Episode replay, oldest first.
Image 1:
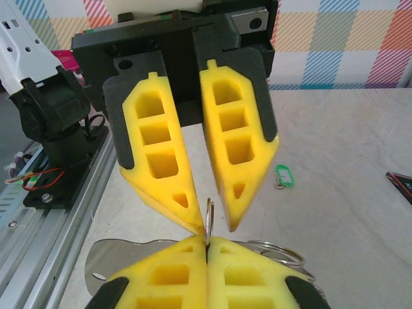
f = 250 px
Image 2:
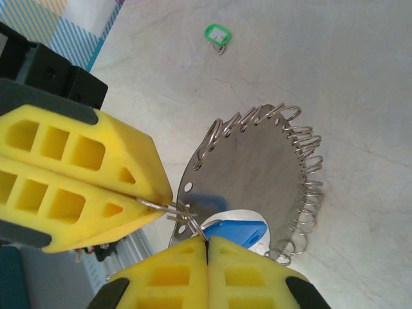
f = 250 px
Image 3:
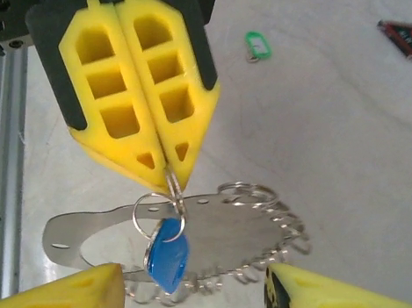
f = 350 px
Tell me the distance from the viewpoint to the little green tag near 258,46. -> 41.5 centimetres.
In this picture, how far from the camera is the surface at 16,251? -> 28.6 centimetres.
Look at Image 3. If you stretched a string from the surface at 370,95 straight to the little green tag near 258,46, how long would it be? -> 13.7 centimetres.
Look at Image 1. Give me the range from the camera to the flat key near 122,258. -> 29.4 centimetres.
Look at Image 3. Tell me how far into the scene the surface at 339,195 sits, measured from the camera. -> 31.6 centimetres.
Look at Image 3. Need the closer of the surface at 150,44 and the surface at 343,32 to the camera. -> The surface at 150,44.
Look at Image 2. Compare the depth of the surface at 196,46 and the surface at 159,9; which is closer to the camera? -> The surface at 196,46.
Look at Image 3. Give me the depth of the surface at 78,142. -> 10.3 centimetres.
